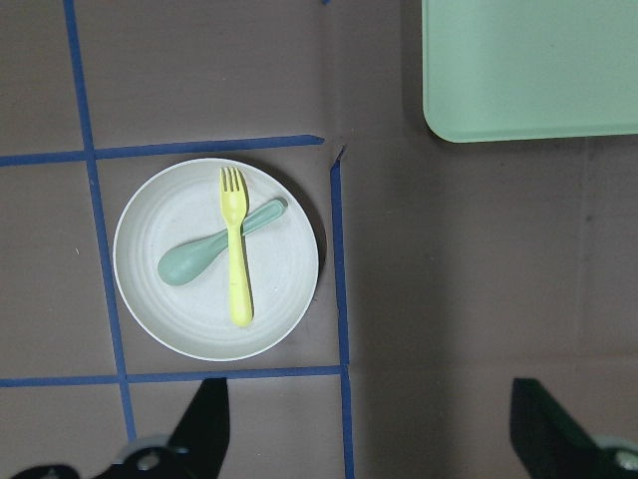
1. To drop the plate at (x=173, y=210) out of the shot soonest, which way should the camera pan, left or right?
Right
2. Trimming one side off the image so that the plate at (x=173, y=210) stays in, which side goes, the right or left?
Right
